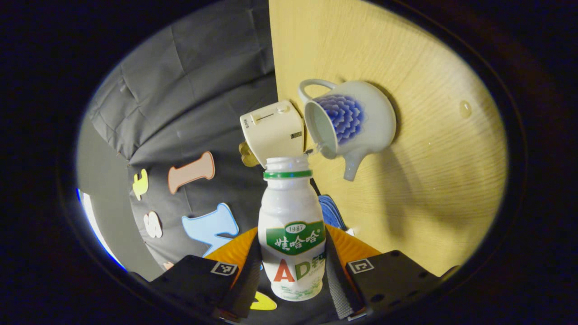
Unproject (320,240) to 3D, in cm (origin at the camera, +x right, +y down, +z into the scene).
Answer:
(2.4, 6.8, 9.9)

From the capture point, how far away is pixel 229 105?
61.8 centimetres

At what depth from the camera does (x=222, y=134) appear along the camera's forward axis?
64.1 cm

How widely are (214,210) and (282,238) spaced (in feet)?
1.87

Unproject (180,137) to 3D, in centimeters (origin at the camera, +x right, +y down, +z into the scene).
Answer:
(-61.1, -17.7, 62.7)

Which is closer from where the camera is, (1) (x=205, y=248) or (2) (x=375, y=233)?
(2) (x=375, y=233)

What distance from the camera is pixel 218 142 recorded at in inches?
24.66

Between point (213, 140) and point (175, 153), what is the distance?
25.9 cm

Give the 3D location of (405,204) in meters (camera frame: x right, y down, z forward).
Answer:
(0.140, 0.053, 0.126)

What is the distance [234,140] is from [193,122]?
0.957 feet

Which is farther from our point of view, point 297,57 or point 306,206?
point 297,57

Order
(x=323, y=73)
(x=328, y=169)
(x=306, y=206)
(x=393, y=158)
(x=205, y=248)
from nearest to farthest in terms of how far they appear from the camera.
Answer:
(x=306, y=206) < (x=393, y=158) < (x=323, y=73) < (x=328, y=169) < (x=205, y=248)

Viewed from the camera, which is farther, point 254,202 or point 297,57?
point 254,202

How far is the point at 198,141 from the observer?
62.8 centimetres

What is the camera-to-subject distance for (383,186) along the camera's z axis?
6.55 inches

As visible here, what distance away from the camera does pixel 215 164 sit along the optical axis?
0.59m

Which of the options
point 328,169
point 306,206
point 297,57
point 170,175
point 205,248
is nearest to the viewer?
point 306,206

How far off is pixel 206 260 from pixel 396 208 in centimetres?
21.6

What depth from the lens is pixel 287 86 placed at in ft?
1.18

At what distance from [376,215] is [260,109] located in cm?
40.9

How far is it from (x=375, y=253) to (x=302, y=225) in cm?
6.4

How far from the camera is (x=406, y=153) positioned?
109mm

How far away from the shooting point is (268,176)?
0.11 m
